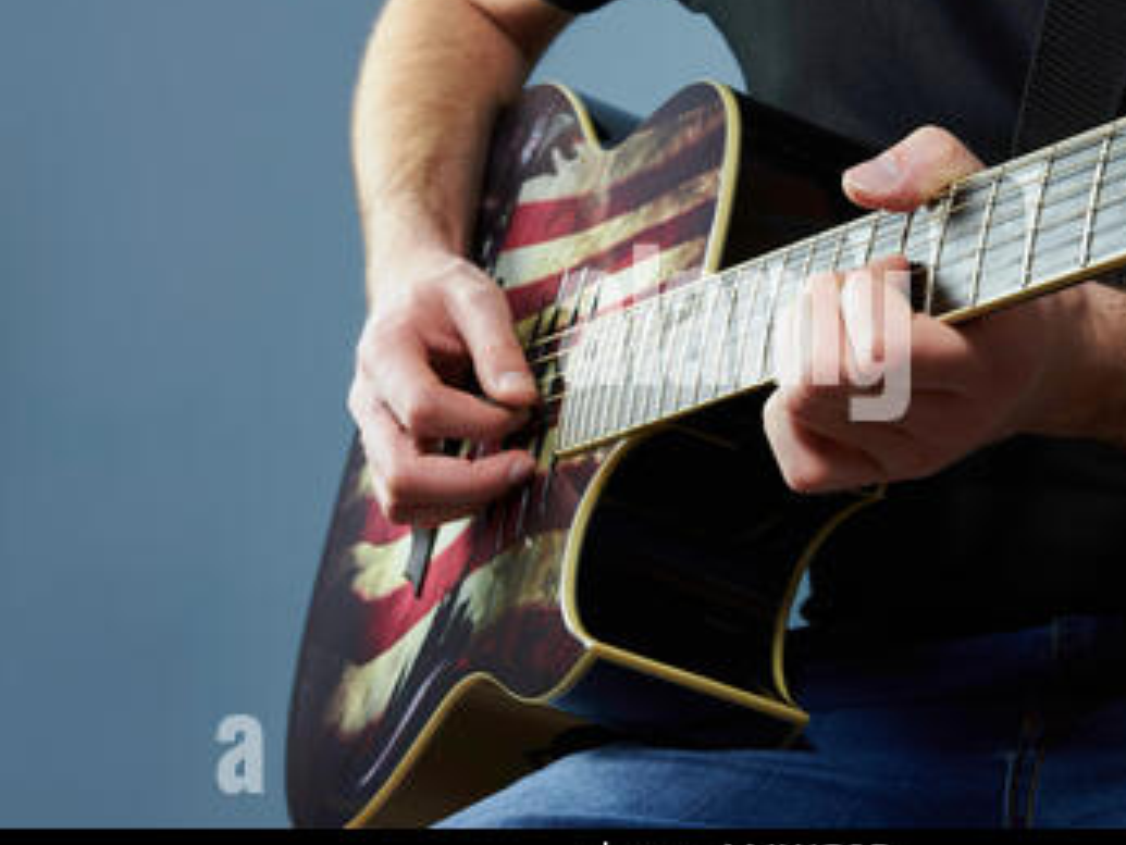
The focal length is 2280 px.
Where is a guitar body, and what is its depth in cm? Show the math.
Pixel: (595, 523)
Edge pixels: (438, 817), (745, 99)
Size in pixels = √((745 − 438)² + (817 − 99)²) = 781 px
True size ≈ 46.6 cm
Depth = focal length × true size ÷ size in pixels = 2280 × 46.6 ÷ 781 = 136.0 cm
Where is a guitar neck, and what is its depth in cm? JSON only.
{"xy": [984, 236], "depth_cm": 108.9}
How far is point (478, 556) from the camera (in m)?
1.42
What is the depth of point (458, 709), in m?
1.39
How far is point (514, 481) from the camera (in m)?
1.39
